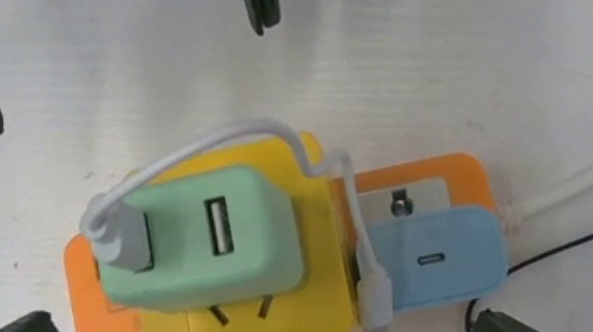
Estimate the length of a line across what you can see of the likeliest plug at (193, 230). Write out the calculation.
Real span ≈ 2.9 cm
Endpoints: (184, 177), (208, 305)
Apparent span = sqrt((208 - 184)^2 + (305 - 177)^2) = 130 px
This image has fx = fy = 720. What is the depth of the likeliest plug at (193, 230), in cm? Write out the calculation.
Depth = focal length * real span / apparent span = 720 * 2.9 / 130 = 16.1 cm
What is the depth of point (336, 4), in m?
0.29
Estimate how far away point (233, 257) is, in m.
0.16
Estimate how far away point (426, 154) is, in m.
0.28
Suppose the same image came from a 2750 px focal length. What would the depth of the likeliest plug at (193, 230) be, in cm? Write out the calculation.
Depth = focal length * real span / apparent span = 2750 * 2.9 / 130 = 61.3 cm
